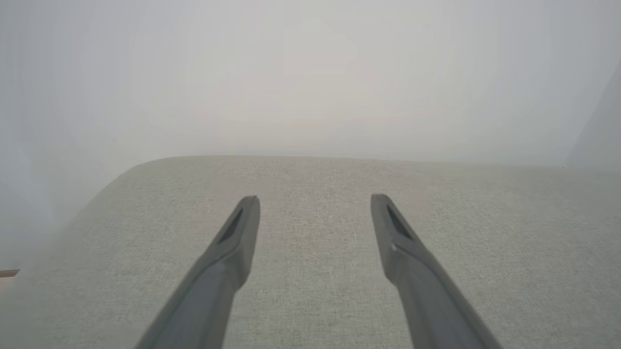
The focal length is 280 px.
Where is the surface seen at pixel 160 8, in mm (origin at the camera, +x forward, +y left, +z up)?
(471, 264, 291)

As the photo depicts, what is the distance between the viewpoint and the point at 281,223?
30.0cm

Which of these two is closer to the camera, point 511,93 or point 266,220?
point 266,220

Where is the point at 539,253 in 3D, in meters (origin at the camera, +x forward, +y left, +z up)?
(0.259, -0.219, -0.076)

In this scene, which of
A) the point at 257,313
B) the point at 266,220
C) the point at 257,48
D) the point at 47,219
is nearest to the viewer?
the point at 257,313

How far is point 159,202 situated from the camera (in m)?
0.342

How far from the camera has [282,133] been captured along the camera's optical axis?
1.988ft

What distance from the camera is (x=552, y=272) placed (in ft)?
0.790

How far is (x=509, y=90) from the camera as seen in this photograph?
0.584 m

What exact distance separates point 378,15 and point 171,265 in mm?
506

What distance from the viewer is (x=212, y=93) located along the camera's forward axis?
556mm

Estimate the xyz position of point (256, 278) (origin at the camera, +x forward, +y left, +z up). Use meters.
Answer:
(0.245, 0.046, -0.089)

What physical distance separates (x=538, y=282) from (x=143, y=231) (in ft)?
1.250

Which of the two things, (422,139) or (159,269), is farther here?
(422,139)

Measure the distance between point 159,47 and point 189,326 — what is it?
1.892 ft

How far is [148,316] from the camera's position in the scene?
0.222m

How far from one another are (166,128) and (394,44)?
50.1 cm

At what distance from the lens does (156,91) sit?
551mm

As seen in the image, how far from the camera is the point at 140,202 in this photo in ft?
1.135

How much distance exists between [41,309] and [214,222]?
0.154 m

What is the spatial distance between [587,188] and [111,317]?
0.547 meters

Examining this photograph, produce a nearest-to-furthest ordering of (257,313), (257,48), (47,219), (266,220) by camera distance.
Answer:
(257,313)
(266,220)
(257,48)
(47,219)
